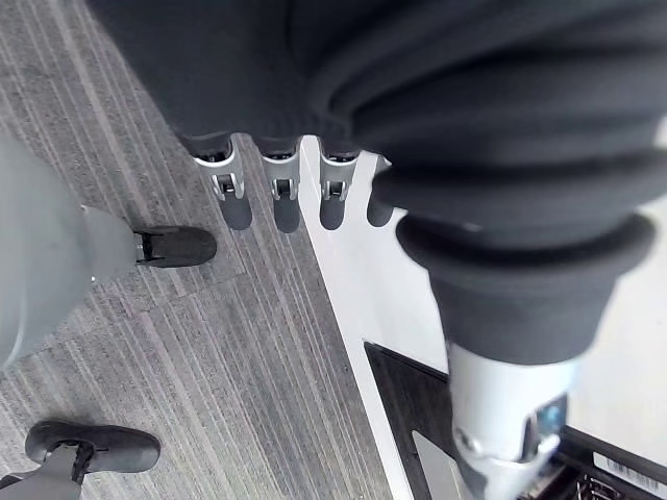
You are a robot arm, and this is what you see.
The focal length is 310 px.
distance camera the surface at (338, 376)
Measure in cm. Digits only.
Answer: 69.9
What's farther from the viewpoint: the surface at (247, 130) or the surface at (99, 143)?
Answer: surface at (99, 143)
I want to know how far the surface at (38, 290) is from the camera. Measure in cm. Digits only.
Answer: 17.0
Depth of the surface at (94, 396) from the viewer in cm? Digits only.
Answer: 49.5
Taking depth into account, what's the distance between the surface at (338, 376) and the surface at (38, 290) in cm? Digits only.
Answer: 60.3
